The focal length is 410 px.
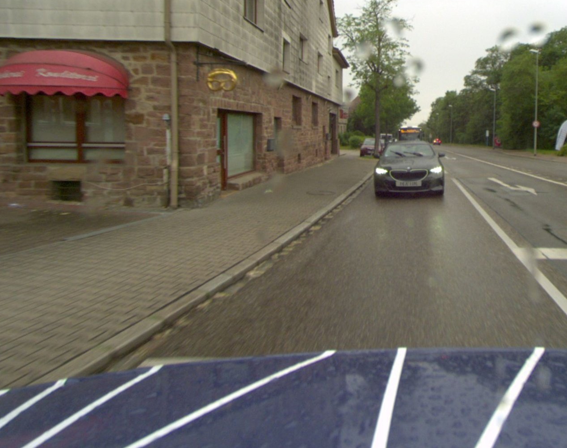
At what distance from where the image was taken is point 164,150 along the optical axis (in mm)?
8787

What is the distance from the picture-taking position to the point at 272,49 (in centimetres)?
1223

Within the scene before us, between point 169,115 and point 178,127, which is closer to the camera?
point 169,115

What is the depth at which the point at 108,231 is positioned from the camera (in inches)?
311

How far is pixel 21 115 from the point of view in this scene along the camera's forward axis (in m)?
9.63

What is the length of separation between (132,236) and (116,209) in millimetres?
1927

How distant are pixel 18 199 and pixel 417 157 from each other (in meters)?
9.26

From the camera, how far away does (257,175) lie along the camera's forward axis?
1314cm

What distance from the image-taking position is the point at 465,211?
27.7ft

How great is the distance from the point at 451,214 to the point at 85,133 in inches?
304

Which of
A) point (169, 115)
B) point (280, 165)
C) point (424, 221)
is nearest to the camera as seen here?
point (424, 221)

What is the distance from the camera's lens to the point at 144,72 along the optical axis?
28.0 ft

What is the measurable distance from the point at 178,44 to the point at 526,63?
46540 millimetres

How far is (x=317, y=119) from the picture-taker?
21417 mm

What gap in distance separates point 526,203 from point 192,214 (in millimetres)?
7534

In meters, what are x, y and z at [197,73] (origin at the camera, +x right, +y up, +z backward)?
(-1.65, 3.04, -8.65)

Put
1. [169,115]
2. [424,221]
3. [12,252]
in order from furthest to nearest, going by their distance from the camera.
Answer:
[169,115] → [424,221] → [12,252]

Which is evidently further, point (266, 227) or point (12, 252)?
point (266, 227)

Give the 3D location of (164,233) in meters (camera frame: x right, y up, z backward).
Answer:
(-1.76, -0.10, -7.54)

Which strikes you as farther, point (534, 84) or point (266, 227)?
point (534, 84)

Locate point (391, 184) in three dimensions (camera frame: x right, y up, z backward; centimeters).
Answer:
(269, 92, -993)

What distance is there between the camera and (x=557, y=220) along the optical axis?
7.03 metres

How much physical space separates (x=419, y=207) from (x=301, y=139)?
30.6 feet
